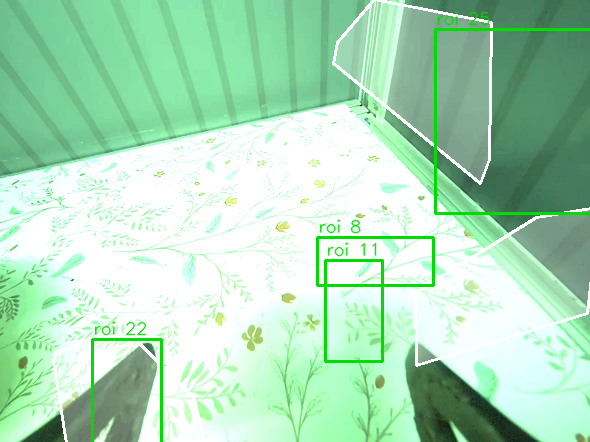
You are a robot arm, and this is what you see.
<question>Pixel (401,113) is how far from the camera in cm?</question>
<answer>42.1 cm</answer>
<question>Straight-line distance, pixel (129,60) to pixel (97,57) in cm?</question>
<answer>4.0 cm</answer>
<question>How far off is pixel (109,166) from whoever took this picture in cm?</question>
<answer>35.5 cm</answer>
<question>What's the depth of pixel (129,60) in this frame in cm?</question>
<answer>34.6 cm</answer>
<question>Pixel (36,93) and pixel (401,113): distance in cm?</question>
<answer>55.8 cm</answer>
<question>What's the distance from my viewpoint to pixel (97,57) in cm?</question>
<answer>33.3 cm</answer>
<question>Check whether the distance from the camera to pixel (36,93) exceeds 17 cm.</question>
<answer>Yep</answer>
